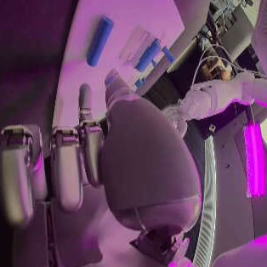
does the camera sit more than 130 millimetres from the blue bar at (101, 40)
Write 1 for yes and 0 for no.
0
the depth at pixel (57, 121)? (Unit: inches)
I'd estimate 7.3 inches.
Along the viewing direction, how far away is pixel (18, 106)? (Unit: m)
0.091 metres, roughly.
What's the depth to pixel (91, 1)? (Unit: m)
The depth is 0.068 metres.
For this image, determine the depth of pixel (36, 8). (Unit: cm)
I'd say 4.1 centimetres.
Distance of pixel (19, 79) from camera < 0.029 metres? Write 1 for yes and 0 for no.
0
